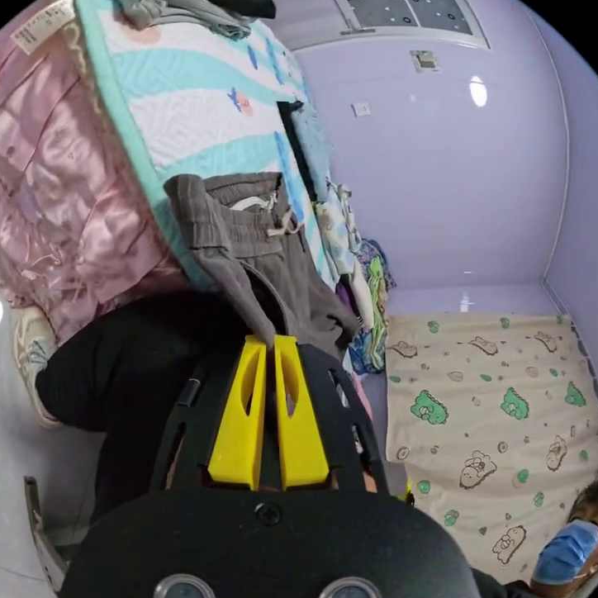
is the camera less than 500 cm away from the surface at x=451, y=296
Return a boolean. True
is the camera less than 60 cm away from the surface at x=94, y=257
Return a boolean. True
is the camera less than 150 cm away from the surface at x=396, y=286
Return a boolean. False
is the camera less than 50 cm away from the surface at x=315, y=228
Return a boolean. False
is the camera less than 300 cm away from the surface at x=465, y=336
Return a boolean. True
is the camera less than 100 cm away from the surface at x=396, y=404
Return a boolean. False
